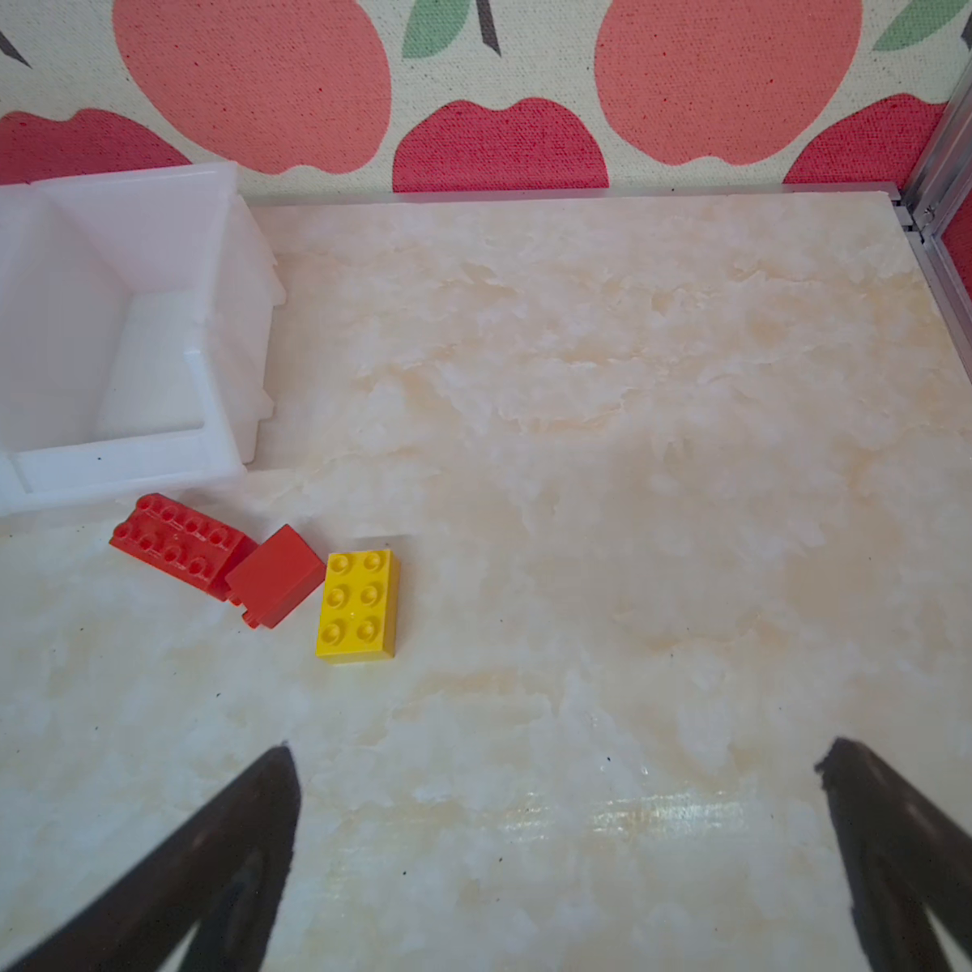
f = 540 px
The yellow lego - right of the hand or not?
No.
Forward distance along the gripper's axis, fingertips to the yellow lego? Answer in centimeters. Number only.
14.4
